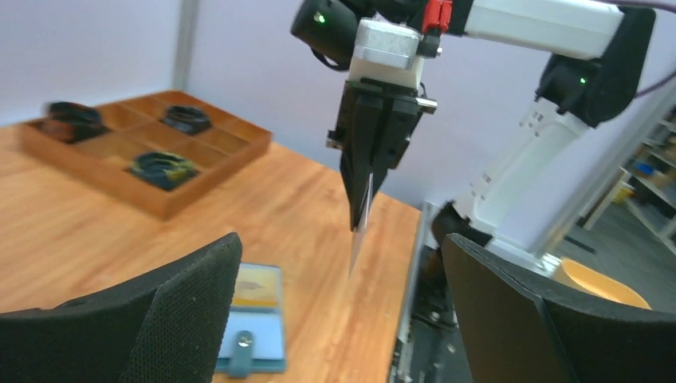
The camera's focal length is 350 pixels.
Operator: Compute the distance along the gripper's forward axis from the finger tips to the yellow credit card. Measure in centimetres. No need to be exact. Digits only.
Robot: 11
Operator: Camera view: the yellow credit card left or right of the gripper?
Robot: left
